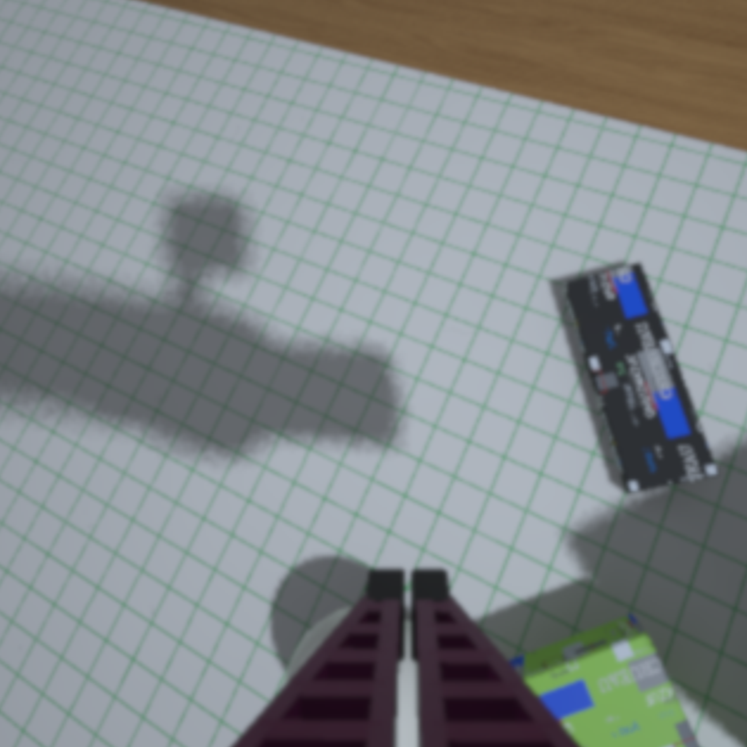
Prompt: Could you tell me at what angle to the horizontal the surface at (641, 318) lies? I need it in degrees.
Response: 0 deg

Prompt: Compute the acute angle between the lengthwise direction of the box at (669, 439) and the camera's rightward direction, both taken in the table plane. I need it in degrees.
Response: 79 deg

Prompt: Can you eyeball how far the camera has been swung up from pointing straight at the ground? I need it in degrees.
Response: 19 deg

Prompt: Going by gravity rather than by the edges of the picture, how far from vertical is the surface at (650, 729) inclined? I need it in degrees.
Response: 90 deg

